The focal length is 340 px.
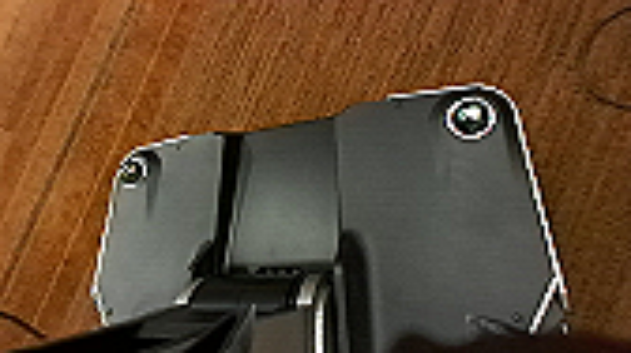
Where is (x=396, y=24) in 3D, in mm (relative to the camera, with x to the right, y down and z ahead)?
(186, -347, 772)

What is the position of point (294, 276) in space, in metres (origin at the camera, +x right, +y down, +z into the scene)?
(-0.024, 0.121, 0.409)

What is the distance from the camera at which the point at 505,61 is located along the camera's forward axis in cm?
68.3

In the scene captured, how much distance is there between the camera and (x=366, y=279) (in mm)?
388

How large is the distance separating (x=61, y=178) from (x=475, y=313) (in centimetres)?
115.1

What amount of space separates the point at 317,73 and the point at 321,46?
7.0 centimetres

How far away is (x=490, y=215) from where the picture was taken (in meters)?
0.375

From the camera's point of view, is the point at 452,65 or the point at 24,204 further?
the point at 24,204

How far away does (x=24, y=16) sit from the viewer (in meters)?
1.285

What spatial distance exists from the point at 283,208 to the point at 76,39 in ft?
3.675

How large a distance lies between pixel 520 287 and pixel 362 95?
518 mm

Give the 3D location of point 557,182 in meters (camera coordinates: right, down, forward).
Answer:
(0.441, 0.011, 0.614)

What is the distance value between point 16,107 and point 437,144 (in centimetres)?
142.6

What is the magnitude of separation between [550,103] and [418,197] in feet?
1.425

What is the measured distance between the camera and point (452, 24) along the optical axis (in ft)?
2.399

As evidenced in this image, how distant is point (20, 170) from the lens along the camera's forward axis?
109.3 centimetres

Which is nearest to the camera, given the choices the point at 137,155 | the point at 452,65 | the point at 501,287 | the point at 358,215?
the point at 501,287

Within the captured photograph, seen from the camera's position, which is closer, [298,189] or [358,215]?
[358,215]

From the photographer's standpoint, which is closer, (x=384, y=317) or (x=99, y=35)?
(x=384, y=317)

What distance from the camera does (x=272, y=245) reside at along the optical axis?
1.552ft

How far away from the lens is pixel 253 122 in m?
0.833

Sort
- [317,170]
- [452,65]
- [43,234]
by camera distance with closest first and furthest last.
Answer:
1. [317,170]
2. [452,65]
3. [43,234]

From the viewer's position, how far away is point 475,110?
0.407 metres
